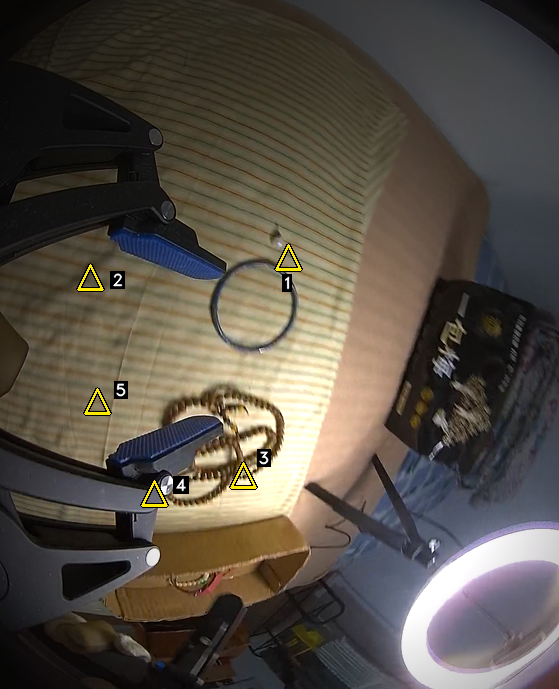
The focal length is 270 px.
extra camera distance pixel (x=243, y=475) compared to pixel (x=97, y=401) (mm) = 83
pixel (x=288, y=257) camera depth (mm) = 198
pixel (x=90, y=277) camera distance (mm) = 129
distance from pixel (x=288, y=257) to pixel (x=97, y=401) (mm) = 181
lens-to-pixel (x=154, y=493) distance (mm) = 66
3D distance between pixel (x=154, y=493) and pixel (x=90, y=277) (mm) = 137
